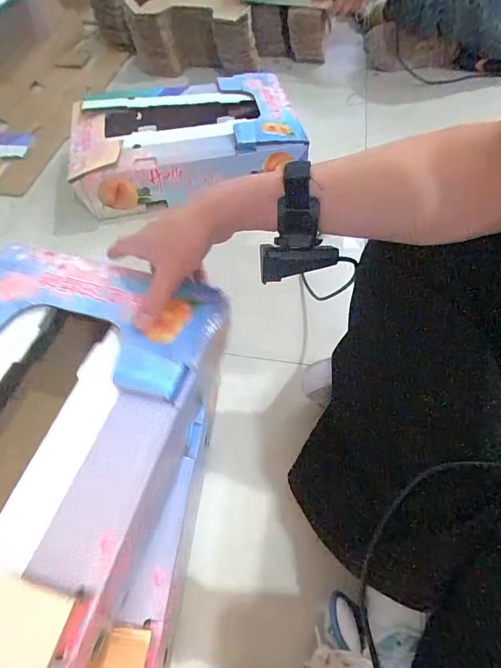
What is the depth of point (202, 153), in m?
0.670
